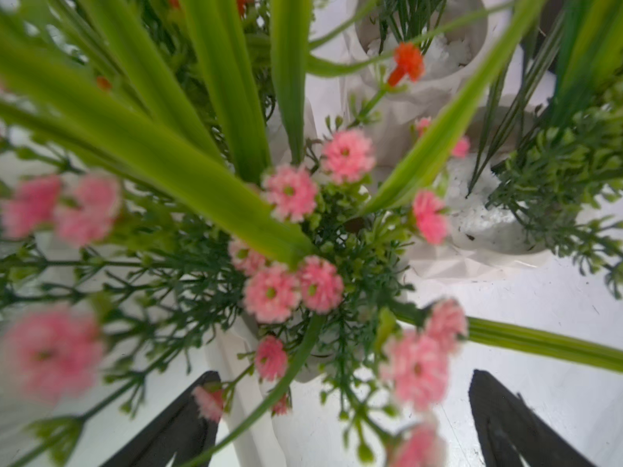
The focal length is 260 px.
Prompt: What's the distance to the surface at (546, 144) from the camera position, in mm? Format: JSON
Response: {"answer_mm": 76}

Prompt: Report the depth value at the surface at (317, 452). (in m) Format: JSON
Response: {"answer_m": 0.16}

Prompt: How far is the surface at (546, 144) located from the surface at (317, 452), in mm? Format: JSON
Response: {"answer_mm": 190}

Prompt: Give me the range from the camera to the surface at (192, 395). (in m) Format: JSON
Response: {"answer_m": 0.08}

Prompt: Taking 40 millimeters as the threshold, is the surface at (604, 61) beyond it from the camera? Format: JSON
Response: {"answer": true}

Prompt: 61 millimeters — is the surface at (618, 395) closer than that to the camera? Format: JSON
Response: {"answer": false}

